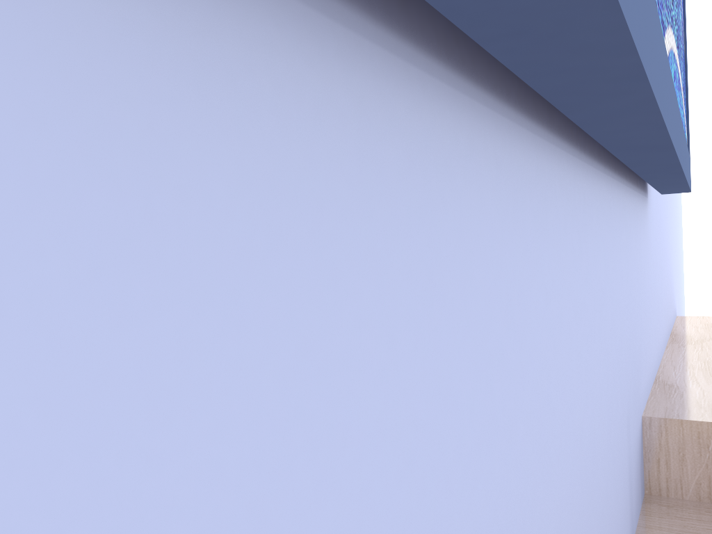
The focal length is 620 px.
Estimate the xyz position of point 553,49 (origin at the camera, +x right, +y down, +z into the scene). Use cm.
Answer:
(8, -8, 24)

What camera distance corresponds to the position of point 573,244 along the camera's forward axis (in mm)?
501

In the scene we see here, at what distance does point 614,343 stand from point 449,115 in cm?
53

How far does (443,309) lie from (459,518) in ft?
0.29

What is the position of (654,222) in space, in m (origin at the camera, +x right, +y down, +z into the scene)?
(0.63, -0.09, 1.29)

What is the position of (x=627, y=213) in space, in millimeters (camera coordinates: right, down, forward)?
(374, -74, 850)

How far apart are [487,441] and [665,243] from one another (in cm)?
153

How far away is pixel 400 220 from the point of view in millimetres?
218

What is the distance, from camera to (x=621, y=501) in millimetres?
715

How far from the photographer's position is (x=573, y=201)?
0.51 meters

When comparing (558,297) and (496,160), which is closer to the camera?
(496,160)

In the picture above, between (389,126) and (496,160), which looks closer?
(389,126)

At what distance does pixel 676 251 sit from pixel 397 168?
2.30 metres

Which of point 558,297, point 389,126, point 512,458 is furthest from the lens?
point 558,297

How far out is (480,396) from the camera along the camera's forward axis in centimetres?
29

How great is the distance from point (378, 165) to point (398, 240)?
3 cm

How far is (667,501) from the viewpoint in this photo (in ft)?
3.04

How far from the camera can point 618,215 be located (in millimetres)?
761

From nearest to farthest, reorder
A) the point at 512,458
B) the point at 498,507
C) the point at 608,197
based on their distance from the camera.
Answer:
the point at 498,507, the point at 512,458, the point at 608,197

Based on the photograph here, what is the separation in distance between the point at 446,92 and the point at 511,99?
10cm

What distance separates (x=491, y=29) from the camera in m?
0.21

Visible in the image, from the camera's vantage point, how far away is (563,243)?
46 centimetres

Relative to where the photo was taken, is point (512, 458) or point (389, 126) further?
point (512, 458)
